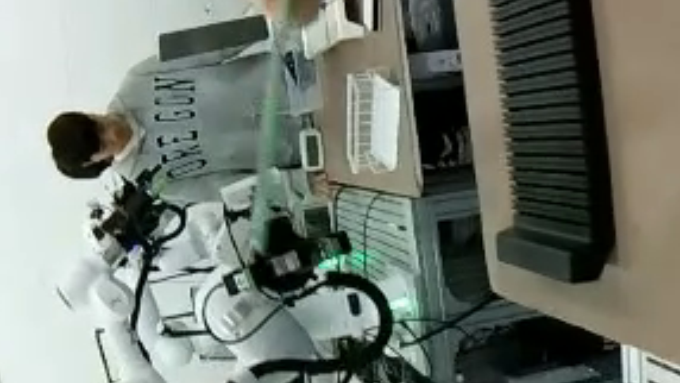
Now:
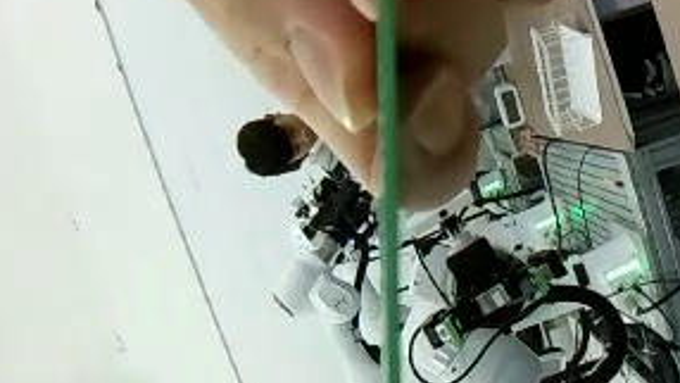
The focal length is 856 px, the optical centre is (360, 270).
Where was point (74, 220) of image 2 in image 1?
out of view
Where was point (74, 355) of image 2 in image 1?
out of view
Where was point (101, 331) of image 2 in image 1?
out of view
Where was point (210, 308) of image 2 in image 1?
out of view
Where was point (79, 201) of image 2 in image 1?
out of view
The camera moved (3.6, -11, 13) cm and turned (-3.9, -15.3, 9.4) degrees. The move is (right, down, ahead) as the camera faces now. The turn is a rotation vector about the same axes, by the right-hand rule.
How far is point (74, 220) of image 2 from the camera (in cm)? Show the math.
Same point in image 1: out of view, so can't triangulate
Depth ≈ 512.1 cm
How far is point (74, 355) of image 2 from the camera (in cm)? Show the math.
Same point in image 1: out of view, so can't triangulate
Depth ≈ 521.9 cm
